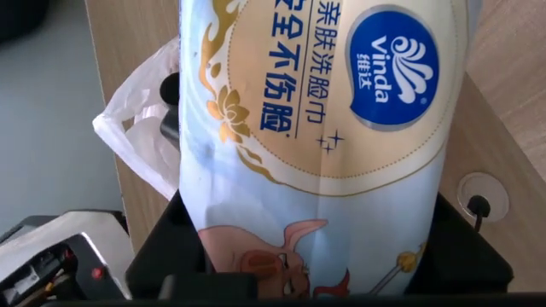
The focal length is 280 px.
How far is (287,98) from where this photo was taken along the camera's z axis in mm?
64

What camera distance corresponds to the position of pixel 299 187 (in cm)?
6.7

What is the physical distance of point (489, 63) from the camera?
0.332 m

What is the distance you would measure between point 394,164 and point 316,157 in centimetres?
1.9

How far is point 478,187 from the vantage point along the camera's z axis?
0.332 meters

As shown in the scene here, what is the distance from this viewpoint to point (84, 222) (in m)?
0.839

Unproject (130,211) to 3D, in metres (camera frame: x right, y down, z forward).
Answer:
(-0.159, 0.067, 0.315)

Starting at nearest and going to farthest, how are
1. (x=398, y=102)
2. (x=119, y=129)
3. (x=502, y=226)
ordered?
(x=398, y=102), (x=119, y=129), (x=502, y=226)

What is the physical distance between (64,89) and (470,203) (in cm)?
143.5

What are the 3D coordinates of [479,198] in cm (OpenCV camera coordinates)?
(24.6, 5.4, 32.7)

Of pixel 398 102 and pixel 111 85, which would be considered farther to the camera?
pixel 111 85

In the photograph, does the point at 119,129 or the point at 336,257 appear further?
the point at 119,129

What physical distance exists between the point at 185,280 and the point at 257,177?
2.9cm

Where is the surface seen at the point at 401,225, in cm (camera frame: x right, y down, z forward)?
(3.2, 1.8, 6.9)

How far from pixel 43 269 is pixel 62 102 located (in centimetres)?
68.5

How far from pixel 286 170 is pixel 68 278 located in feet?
3.211

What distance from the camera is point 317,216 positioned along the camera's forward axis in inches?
2.68

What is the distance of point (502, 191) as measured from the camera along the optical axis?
12.99 inches

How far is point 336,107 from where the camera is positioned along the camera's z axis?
64 mm

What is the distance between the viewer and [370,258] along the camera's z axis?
0.071 metres

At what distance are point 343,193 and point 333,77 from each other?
0.027 metres

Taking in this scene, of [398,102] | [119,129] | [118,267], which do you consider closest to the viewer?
[398,102]

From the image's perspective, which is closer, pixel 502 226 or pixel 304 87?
pixel 304 87
